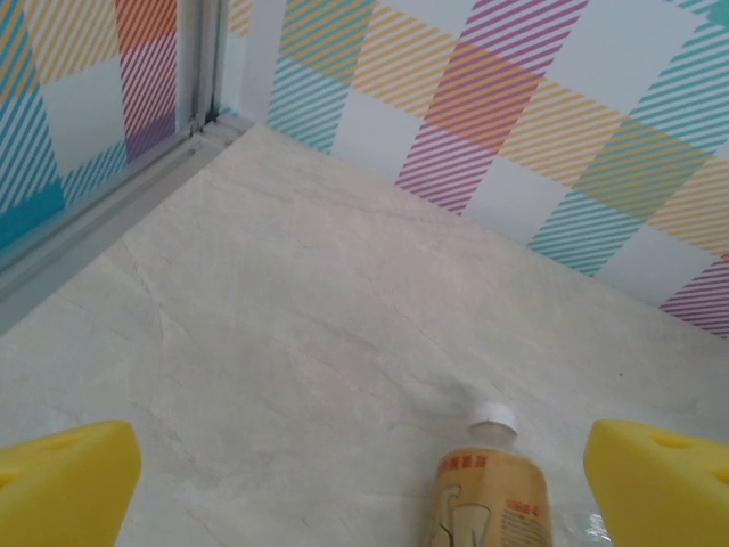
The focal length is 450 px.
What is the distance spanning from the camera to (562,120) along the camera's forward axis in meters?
0.44

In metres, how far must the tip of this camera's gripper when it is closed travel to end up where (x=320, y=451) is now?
0.22

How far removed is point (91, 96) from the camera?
388 millimetres

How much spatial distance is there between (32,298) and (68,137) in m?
0.15

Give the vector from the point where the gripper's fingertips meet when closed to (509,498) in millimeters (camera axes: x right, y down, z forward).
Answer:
(81, 85, 147)

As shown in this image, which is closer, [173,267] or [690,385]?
[173,267]

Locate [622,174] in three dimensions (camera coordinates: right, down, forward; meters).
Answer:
(0.269, -0.102, 0.451)

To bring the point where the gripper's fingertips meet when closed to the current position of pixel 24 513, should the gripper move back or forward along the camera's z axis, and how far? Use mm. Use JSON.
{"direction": "back", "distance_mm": 31}

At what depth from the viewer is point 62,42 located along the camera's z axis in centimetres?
33.6

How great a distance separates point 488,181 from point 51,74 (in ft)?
1.37

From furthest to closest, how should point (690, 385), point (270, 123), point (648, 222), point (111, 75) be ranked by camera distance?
point (270, 123) > point (648, 222) > point (690, 385) > point (111, 75)

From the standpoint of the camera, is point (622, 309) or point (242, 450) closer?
point (242, 450)

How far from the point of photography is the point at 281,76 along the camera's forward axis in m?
0.50

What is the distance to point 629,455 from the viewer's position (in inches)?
3.18

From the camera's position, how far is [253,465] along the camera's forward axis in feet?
0.90

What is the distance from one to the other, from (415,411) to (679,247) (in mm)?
364

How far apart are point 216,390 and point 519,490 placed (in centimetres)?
19.6

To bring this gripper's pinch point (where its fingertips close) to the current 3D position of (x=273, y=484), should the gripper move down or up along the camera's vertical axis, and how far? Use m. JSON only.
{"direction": "down", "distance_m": 0.092}

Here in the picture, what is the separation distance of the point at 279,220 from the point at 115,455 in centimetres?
35.2

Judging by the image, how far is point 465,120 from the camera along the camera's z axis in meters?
0.47

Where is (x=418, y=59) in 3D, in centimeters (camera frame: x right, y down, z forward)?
(6.0, -21.5, 44.4)

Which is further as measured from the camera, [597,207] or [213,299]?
[597,207]

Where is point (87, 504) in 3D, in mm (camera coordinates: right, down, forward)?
(-46, 39, 76)

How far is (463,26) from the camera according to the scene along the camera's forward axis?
1.358 ft

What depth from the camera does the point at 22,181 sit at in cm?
35.9

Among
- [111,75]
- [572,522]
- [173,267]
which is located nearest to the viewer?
[572,522]

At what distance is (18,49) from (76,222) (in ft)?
0.45
